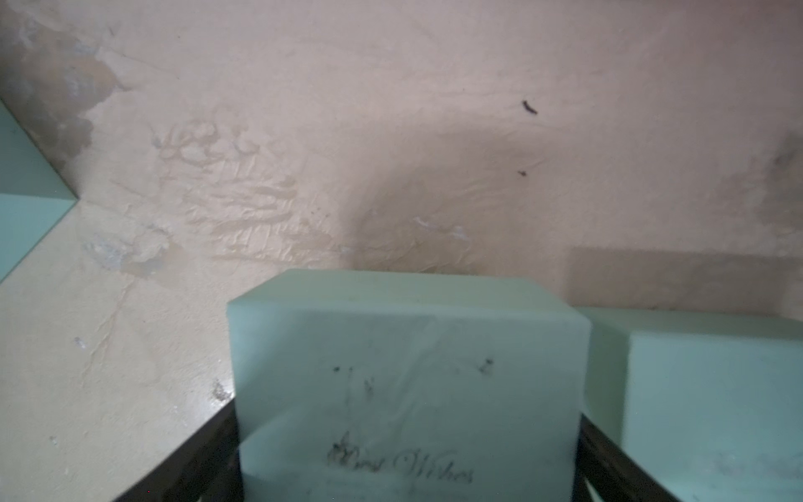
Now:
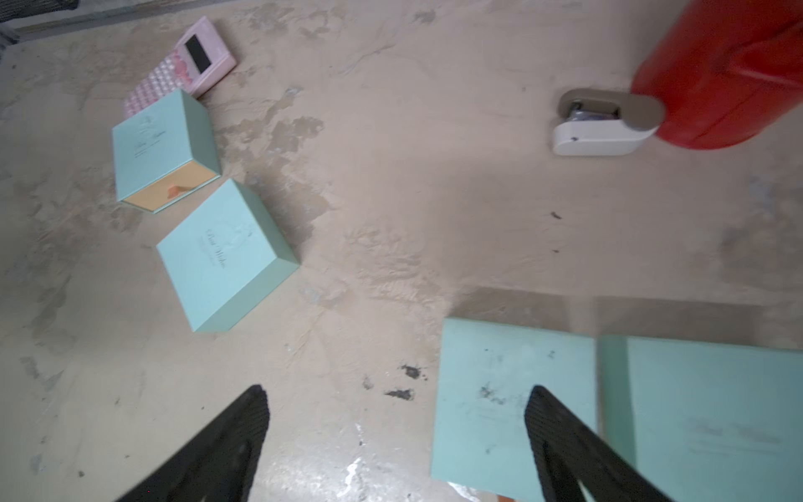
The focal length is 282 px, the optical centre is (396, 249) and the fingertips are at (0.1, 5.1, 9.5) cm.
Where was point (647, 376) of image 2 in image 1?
[648, 391]
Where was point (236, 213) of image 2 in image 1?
out of view
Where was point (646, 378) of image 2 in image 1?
[648, 396]
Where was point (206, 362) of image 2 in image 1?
out of view
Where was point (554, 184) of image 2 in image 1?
[532, 45]
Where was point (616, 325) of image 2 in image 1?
[597, 292]
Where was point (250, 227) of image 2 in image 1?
out of view
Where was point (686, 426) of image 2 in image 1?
[697, 464]
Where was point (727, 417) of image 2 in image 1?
[759, 449]
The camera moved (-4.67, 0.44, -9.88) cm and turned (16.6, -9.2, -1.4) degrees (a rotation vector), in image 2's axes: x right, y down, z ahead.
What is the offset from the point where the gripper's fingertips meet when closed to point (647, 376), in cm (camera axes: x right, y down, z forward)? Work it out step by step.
Same point in image 1: (648, 391)
Lens distortion: small
With the camera's turn undone = (648, 391) rotated by (-16.6, 9.2, 1.4) degrees = (829, 578)
Shift in y = 578 - 376 = 202 px
Pixels from centre = 578 - 249 = 329 px
Depth = (focal length · move down - pixels from centre · move ahead) / shift = (282 · 0.44 - 329 · (-9.88)) / 202 = (124.08 - (-3250.52)) / 202 = 3374.6 / 202 = 16.7 cm
Right of the camera ≈ 14.9 cm
Down from the camera ≈ 7.1 cm
From the fingertips = (right, down, depth) - fingertips = (14.9, 7.1, 16.7) - (0.1, 5.1, 9.5) = (14.8, 2.0, 7.2) cm
If I closed now, would that point be between the fingertips? no
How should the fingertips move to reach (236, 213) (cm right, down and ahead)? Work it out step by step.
Same point in image 1: out of view, so can't triangulate
Depth by eye ≈ 25.3 cm
Right of the camera ≈ -14.4 cm
Down from the camera ≈ -2.9 cm
From the fingertips = (right, down, depth) - fingertips = (-14.4, -2.9, 25.3) - (0.1, 5.1, 9.5) = (-14.5, -8.0, 15.8) cm
If I closed now, would that point be between the fingertips? no
